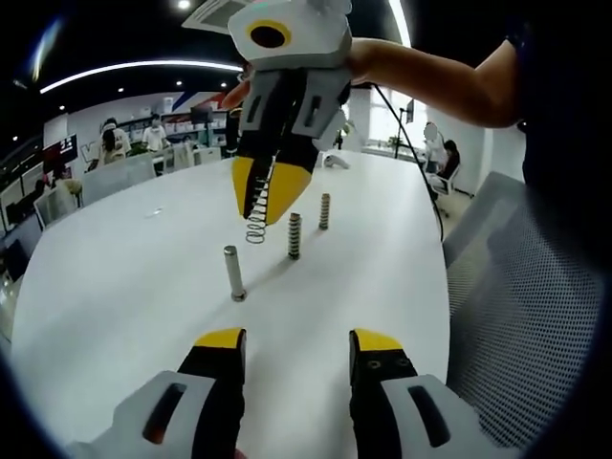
Which is farther away in this picture, point column 424, row 199 or the bare pin at column 233, row 273?
A) the bare pin at column 233, row 273
B) point column 424, row 199
Answer:
B) point column 424, row 199
Which is farther away in this picture, point column 447, row 162 or point column 470, row 174?
A) point column 470, row 174
B) point column 447, row 162
Answer:
A) point column 470, row 174
Which is farther away in this picture, point column 468, row 167 or point column 137, row 238?
A) point column 468, row 167
B) point column 137, row 238
Answer:
A) point column 468, row 167
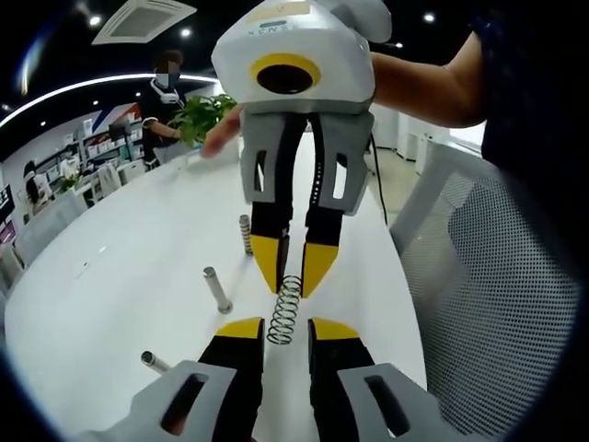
Which is farther away in this picture, point column 424, row 297 or point column 448, row 136?
A) point column 424, row 297
B) point column 448, row 136
Answer:
B) point column 448, row 136
Which is farther away in this picture, point column 255, row 97 or point column 251, row 198?
A) point column 255, row 97
B) point column 251, row 198
Answer:
B) point column 251, row 198
Which is farther away in this picture, point column 434, row 191 or point column 147, row 153?
A) point column 147, row 153
B) point column 434, row 191
Answer:
A) point column 147, row 153
